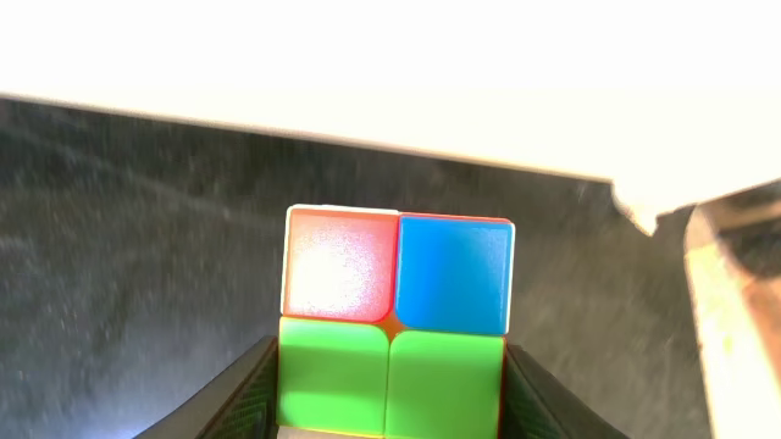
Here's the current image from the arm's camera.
Grasp planning: width of the coloured cube @ column 454, row 274?
=> About 2.4 cm.
How far is the coloured cube @ column 454, row 274 away from the small colour cube @ column 446, row 365?
=> About 1.9 cm.
